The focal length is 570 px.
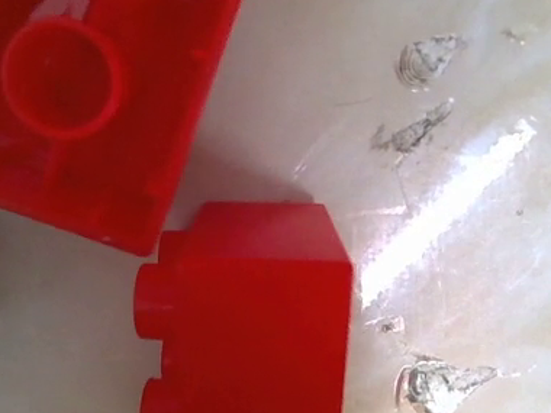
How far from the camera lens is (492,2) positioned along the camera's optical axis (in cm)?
8.9

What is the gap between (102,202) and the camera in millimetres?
66

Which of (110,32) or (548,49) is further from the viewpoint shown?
(548,49)

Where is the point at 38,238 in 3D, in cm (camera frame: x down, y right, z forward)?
(0.5, -3.7, 8.7)

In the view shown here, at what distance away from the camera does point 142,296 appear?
0.064m

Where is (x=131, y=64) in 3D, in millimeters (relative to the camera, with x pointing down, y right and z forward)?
(-16, -16, 64)

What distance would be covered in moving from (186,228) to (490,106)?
51 millimetres

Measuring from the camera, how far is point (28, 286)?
3.49 inches

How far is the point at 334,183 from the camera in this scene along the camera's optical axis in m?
0.092

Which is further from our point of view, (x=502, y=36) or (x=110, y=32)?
(x=502, y=36)

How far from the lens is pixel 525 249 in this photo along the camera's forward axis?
99mm

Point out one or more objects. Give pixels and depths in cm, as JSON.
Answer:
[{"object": "red brick", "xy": [255, 345], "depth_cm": 5.9}]

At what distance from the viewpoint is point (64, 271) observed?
3.50 inches

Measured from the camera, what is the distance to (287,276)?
5.8 cm

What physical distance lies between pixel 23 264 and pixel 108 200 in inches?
1.24

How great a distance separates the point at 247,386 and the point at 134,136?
31 mm

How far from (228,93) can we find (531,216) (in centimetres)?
5.4
